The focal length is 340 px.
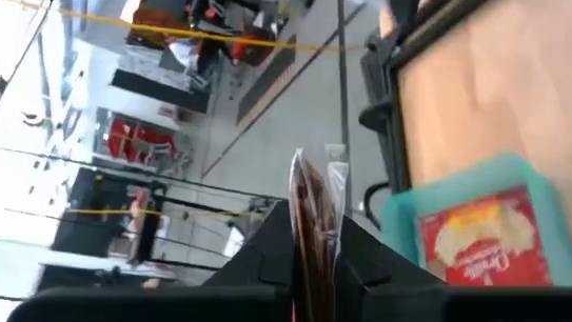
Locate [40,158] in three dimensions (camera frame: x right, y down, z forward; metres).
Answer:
(-2.836, -0.030, 3.829)

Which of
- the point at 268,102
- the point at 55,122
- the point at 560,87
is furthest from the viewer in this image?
the point at 55,122

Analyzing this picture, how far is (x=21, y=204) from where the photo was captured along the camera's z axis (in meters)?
3.678

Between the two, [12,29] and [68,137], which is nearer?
[12,29]

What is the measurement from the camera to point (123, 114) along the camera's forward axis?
4589 millimetres

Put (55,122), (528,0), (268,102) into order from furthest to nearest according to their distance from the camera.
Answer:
1. (55,122)
2. (268,102)
3. (528,0)

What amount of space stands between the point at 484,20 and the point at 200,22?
4225mm

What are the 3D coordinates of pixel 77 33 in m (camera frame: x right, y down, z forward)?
(-2.618, -1.606, 4.161)

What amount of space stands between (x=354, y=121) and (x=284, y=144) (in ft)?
3.094

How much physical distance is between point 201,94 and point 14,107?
7.489 ft

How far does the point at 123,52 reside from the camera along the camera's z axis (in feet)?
14.674

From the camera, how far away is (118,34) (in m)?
4.344

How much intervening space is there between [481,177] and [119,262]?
108.33 inches

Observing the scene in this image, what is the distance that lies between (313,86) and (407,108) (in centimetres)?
228.8

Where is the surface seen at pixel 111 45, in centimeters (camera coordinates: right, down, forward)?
(-230.0, -151.7, 438.4)

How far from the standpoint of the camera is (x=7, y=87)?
3.586 meters

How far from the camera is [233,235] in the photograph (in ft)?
9.819

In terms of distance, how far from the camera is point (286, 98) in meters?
3.232

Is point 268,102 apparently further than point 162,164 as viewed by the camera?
No

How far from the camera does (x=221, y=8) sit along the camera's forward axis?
4382mm

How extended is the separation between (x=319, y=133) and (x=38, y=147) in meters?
3.397

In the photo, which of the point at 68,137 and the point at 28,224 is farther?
the point at 68,137

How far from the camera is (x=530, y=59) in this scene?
40.5 centimetres
